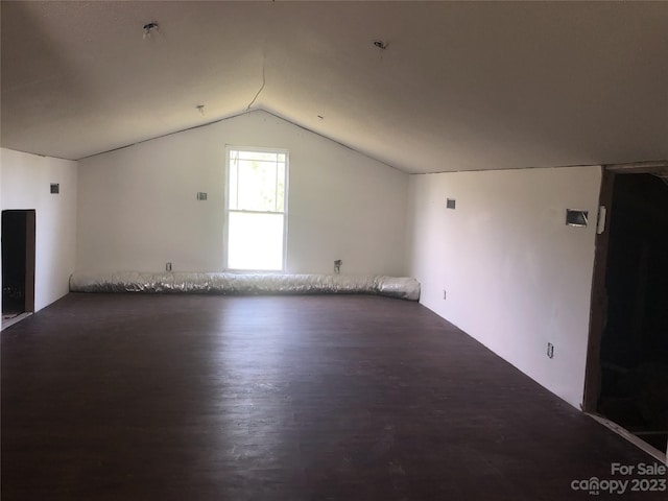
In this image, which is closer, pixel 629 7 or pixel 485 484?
pixel 629 7

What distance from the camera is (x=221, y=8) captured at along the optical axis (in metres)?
2.95

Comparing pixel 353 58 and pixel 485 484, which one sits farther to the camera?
pixel 353 58

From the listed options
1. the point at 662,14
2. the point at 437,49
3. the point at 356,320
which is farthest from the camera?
the point at 356,320

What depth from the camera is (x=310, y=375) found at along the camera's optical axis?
170 inches

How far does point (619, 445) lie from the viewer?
10.9 feet

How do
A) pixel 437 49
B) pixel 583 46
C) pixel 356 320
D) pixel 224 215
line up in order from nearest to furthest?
pixel 583 46 < pixel 437 49 < pixel 356 320 < pixel 224 215

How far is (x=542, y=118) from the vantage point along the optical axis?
3.22 m

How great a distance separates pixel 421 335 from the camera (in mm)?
5676

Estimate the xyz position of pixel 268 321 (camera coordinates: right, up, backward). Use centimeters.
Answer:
(-72, -79, -598)

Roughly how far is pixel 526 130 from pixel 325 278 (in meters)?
4.48

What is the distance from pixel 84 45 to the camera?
2.92 m

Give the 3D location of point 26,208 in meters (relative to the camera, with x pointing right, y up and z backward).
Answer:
(-3.13, 0.43, -5.53)

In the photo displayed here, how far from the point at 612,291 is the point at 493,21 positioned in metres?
3.17

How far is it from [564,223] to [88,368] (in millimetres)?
3839

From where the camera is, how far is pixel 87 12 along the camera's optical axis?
8.20ft

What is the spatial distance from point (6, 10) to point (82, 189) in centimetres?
542

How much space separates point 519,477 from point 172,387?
242cm

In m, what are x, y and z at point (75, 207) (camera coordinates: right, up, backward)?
(-3.47, 0.58, -7.28)

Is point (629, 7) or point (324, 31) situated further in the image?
point (324, 31)

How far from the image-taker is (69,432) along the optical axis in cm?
320

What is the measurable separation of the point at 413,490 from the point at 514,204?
9.56 feet

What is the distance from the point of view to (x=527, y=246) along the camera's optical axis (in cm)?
459
